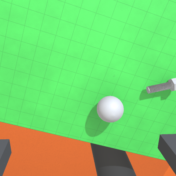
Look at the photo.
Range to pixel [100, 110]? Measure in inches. roughly 11.6 in
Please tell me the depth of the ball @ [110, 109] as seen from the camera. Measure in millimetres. roughly 288 mm
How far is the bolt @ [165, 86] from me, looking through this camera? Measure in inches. roughly 12.3 in
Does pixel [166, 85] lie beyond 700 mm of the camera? nope
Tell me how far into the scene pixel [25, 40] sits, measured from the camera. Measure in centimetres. roughly 27.2 cm
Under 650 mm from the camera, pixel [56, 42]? yep
